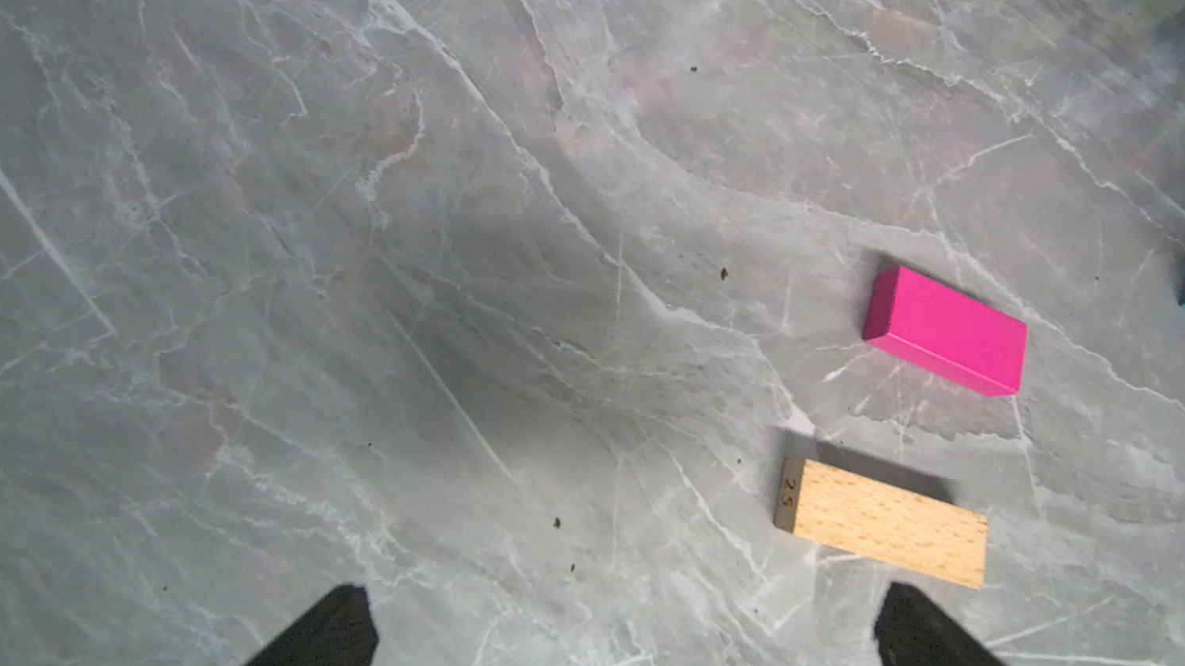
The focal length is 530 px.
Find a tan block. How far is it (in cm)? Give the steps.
Location: (885, 523)
Edge pixels: (778, 490), (985, 554)
Apparent span = sqrt((985 - 778)^2 + (554 - 490)^2) = 217 px
Real span ≈ 7.8 cm
Distance = focal length * real span / apparent span = 530 * 7.8 / 217 = 19.1 cm
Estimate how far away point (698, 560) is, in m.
0.184
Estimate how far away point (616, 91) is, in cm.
21.5
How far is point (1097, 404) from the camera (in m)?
0.231
